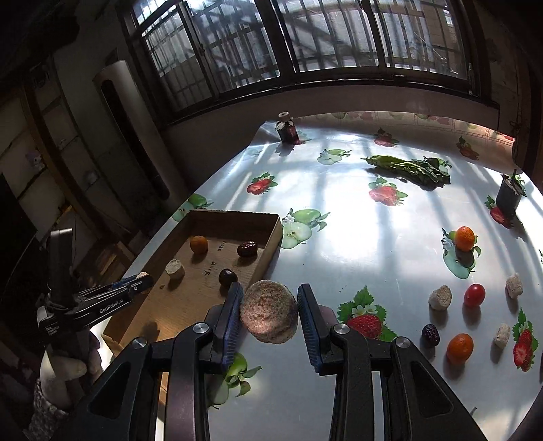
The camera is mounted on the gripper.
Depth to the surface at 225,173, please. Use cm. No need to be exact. Approx. 53 centimetres
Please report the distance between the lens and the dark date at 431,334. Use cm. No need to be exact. Approx. 14 centimetres
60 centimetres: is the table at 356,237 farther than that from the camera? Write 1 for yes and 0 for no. 0
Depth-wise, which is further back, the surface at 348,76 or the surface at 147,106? The surface at 147,106
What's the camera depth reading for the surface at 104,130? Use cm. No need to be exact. Approx. 124 centimetres
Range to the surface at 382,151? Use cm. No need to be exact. Approx. 43 centimetres
